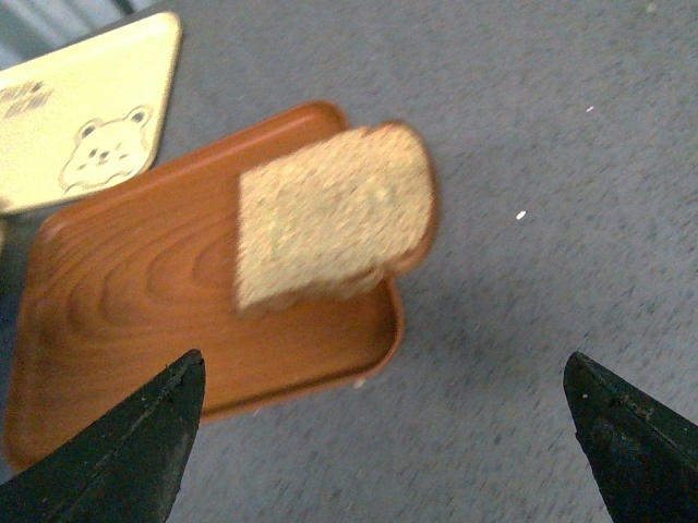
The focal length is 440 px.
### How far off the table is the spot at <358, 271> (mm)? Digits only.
30

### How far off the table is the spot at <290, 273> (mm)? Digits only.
23

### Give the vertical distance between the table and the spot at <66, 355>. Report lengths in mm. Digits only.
0

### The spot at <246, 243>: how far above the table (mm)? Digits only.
18

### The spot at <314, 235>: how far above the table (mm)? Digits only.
26

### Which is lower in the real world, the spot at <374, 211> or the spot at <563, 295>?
spot at <563, 295>

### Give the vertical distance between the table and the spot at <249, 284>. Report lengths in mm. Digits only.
19

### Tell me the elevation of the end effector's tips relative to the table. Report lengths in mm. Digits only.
156

